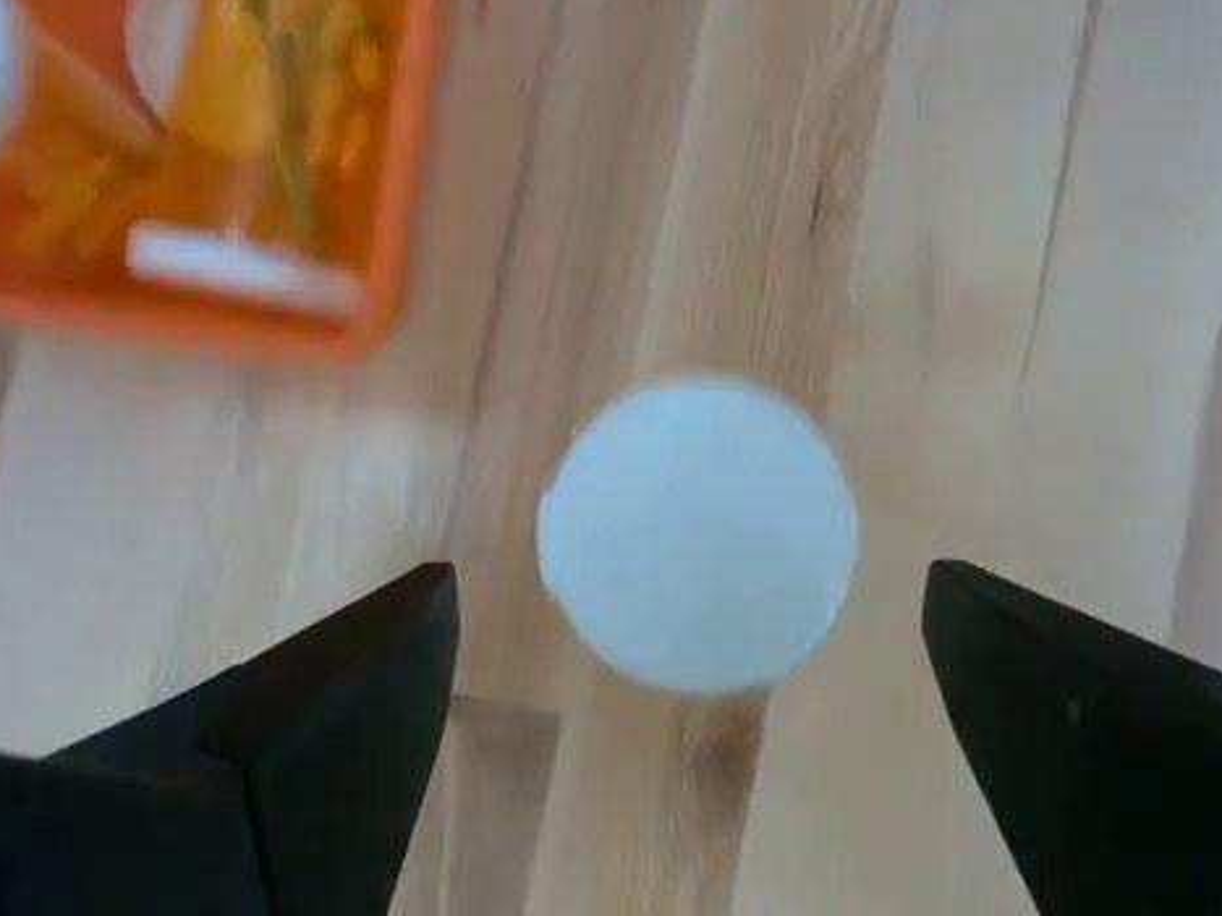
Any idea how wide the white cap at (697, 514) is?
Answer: approx. 4 centimetres
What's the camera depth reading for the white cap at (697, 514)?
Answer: approx. 12 centimetres
